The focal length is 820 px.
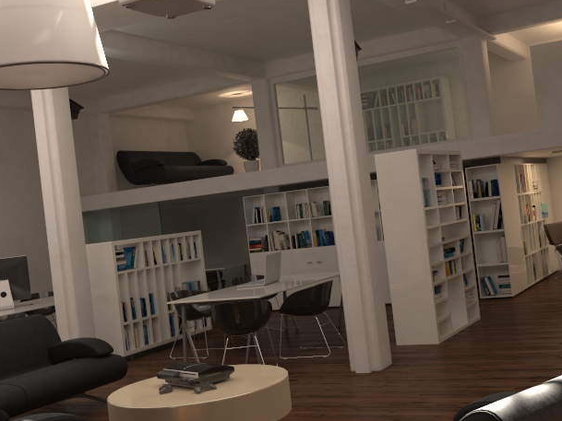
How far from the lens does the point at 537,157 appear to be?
705 inches

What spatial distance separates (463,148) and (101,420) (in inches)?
332

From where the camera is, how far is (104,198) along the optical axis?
19.0m

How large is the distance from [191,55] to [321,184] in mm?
3899

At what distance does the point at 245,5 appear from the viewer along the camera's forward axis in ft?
41.9

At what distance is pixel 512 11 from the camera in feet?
49.2

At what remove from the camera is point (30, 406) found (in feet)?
28.2

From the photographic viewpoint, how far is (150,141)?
22275 mm

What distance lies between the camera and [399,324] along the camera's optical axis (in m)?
11.4

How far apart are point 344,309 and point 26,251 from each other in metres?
10.4

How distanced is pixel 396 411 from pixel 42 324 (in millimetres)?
4758

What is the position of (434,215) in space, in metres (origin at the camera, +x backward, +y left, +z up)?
(-11.74, -2.22, -0.07)

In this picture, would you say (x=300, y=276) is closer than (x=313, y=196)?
Yes

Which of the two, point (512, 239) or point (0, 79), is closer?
point (0, 79)

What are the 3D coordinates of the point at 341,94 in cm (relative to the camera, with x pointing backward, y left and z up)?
(-986, -74, 141)

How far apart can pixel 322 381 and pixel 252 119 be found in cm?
1376

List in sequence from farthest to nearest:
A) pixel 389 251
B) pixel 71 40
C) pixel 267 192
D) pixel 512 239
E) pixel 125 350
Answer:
pixel 267 192, pixel 512 239, pixel 125 350, pixel 389 251, pixel 71 40

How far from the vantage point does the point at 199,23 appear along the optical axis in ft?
44.7

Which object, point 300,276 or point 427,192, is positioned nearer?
point 427,192

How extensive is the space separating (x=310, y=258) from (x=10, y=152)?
6.96 m

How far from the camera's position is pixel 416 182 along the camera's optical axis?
36.7 ft

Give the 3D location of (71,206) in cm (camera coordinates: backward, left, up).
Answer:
(-1235, 310, 6)

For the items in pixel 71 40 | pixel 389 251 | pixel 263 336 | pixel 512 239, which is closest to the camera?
pixel 71 40
